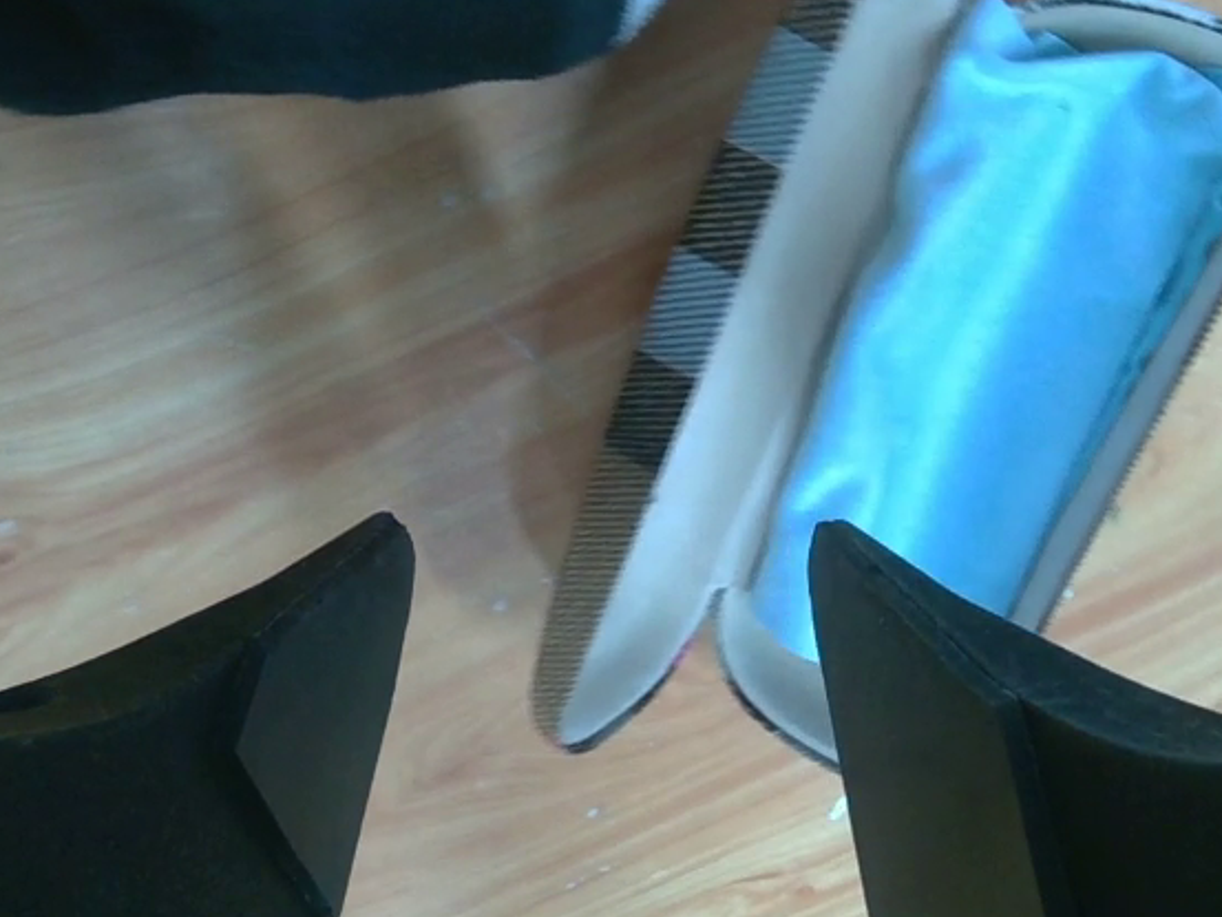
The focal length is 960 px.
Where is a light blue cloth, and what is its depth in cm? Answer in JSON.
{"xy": [1081, 162], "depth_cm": 15.7}
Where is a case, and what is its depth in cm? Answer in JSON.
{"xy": [787, 217], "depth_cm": 13.7}
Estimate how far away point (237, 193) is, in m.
0.165
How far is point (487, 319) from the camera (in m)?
0.184
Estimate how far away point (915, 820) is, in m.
0.096
